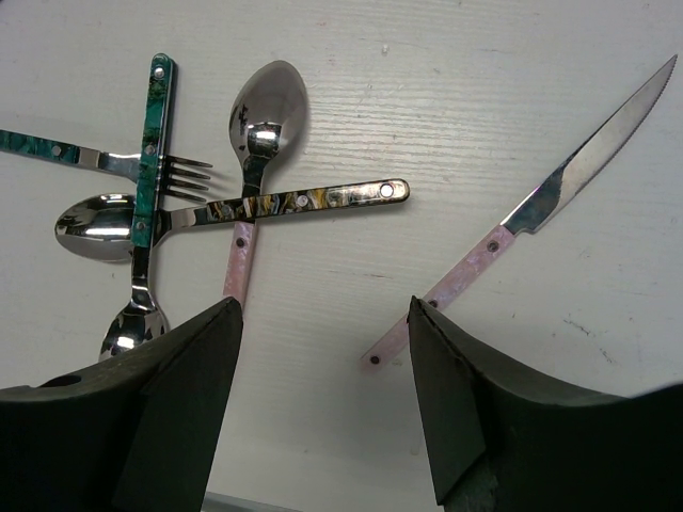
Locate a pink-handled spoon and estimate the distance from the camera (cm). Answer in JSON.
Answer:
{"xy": [261, 117], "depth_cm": 23.9}

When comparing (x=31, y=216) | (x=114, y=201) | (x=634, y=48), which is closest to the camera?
(x=634, y=48)

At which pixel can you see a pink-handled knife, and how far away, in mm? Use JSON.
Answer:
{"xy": [502, 241], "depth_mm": 231}

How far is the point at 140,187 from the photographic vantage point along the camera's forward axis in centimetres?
25.0

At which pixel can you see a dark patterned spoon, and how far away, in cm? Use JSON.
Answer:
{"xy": [288, 203], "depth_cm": 23.0}

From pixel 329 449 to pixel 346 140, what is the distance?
0.188 m

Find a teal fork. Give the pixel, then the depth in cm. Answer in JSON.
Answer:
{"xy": [96, 158], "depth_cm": 26.0}

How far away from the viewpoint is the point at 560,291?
231mm

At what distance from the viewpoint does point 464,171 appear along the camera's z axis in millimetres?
234

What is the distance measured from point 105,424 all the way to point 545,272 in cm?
22.6

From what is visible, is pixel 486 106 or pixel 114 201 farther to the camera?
pixel 114 201

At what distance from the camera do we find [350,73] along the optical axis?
23.9cm

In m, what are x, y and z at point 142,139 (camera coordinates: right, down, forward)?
(-0.119, -0.074, 0.249)

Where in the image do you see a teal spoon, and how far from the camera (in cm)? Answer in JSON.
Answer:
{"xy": [148, 160], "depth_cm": 24.9}

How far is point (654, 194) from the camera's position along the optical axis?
0.220m

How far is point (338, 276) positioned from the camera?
0.249 meters

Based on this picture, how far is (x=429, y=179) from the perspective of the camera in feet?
0.777

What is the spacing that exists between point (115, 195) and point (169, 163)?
3.9 cm

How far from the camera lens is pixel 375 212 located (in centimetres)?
24.3

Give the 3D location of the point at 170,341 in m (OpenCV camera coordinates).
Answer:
(-0.041, 0.019, 0.100)

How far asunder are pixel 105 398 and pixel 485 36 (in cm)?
24.7

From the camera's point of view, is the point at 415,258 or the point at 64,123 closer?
the point at 415,258
